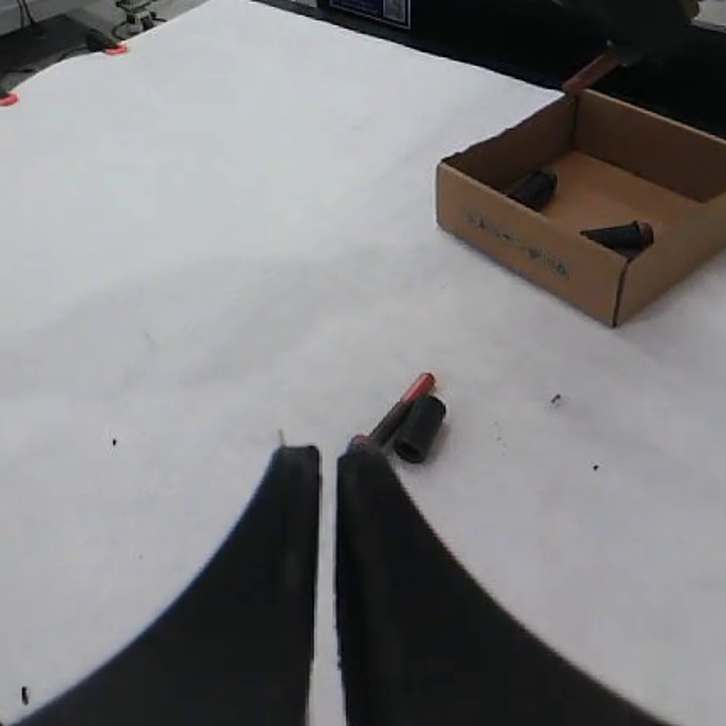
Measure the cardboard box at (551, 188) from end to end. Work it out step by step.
Physical span ≈ 17.3 cm
Edge pixels: (460, 153), (717, 252)
Span in the image = √((717 - 460)² + (252 - 153)²) = 275 px
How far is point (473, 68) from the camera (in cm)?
76.2
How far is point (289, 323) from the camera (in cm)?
51.5
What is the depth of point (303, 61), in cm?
80.4
